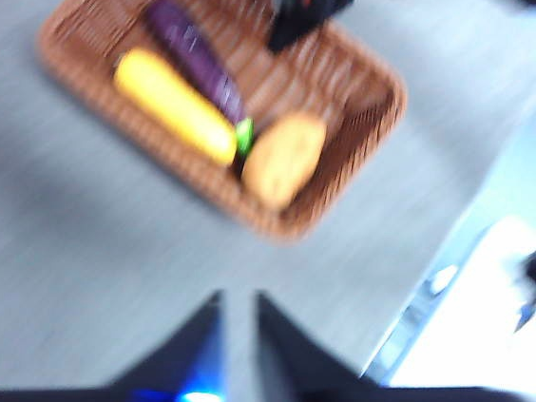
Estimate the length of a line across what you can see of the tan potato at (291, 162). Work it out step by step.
True size ≈ 7.2 cm
Edge pixels: (259, 137), (311, 177)
Apparent size = √((311 − 259)² + (177 − 137)²) = 66 px
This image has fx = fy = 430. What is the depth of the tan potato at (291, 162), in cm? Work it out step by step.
Depth = focal length × true size / apparent size = 430 × 7.2 / 66 = 46.9 cm
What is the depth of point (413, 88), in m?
0.597
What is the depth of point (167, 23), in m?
0.479
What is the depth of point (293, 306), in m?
0.458
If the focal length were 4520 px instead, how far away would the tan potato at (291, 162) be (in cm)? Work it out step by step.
Depth = focal length × true size / apparent size = 4520 × 7.2 / 66 = 493.1 cm
